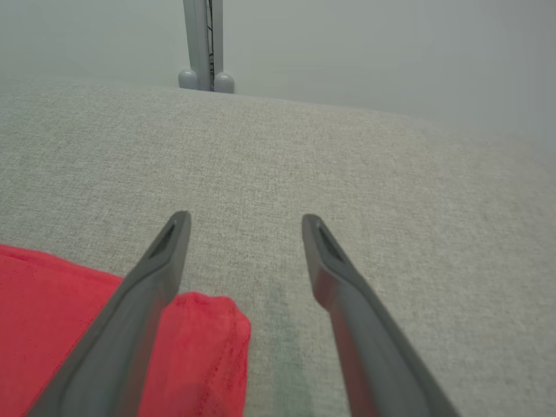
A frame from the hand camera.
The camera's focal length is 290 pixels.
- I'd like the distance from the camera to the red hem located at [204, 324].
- That's 11.9cm.
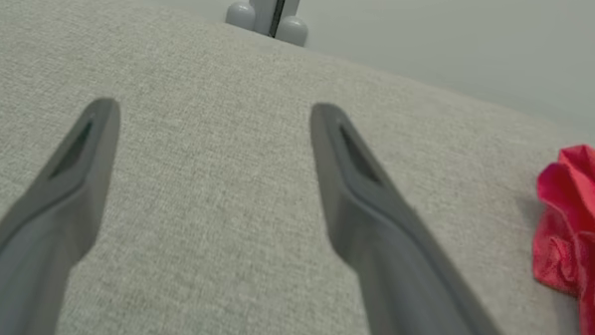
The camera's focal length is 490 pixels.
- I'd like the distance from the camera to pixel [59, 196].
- That's 7.5cm.
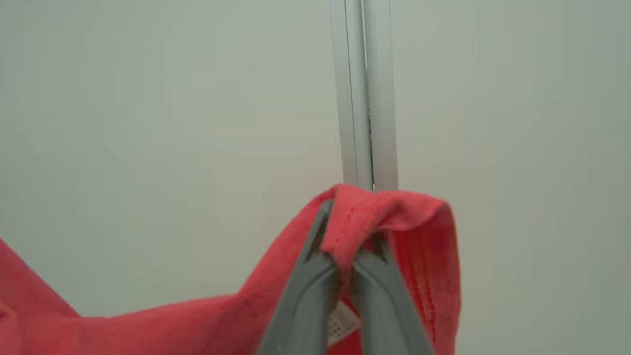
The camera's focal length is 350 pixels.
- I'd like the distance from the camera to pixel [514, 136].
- That's 37.7cm.
